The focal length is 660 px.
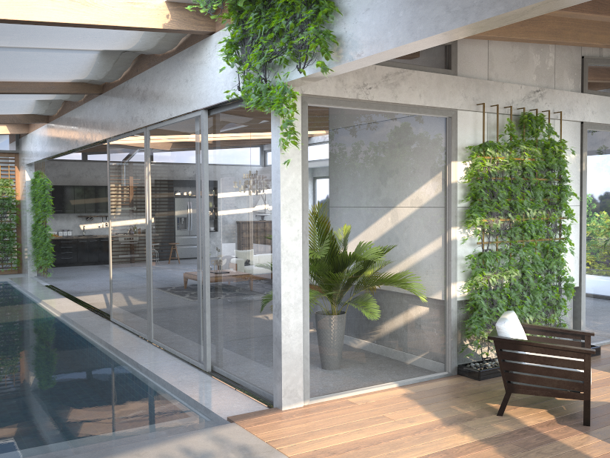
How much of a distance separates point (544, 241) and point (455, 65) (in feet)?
7.01

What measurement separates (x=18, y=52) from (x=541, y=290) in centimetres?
659

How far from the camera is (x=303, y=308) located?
5.60 meters

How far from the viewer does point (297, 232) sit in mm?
5531

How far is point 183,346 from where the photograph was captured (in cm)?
745

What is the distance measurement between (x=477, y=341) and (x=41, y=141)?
1121 centimetres

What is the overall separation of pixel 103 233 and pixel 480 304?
1539 cm

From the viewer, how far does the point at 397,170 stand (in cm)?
615

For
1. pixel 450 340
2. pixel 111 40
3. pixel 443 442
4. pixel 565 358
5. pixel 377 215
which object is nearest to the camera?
pixel 443 442

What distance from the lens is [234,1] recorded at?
5280 millimetres

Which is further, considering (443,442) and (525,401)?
(525,401)

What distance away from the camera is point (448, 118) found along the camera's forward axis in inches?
254

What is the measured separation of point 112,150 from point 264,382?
5.10m

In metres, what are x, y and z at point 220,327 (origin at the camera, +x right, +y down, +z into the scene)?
(-0.87, 1.02, 6.77)

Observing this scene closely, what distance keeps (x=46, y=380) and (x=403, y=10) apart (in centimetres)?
523

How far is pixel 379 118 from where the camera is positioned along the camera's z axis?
19.7 ft

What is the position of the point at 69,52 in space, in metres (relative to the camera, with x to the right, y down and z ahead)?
(-2.88, -2.16, 8.11)

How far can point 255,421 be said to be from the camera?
524cm

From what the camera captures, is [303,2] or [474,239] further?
[474,239]

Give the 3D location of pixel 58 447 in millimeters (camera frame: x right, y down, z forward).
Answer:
(-1846, 1642, 4962)

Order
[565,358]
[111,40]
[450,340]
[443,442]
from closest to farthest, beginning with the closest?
[443,442] → [565,358] → [450,340] → [111,40]

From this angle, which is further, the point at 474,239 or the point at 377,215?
the point at 474,239

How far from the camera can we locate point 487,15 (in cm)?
347
